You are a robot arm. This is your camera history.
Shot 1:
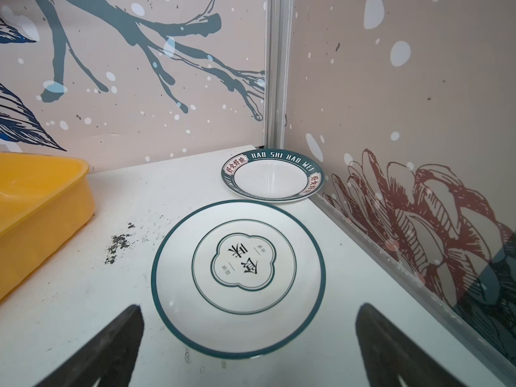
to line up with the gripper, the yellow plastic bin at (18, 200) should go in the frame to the right.
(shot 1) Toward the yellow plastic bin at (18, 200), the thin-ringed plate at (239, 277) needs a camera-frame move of 35.1 cm left, 7.5 cm up and 9.9 cm forward.
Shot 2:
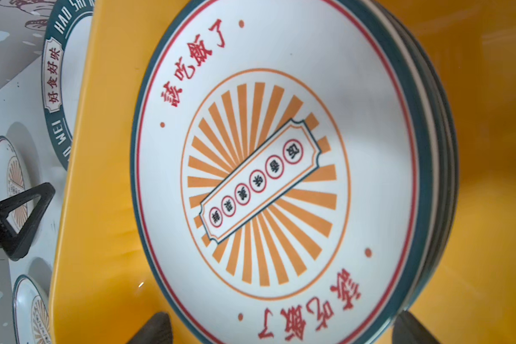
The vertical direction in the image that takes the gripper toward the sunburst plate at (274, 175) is up.
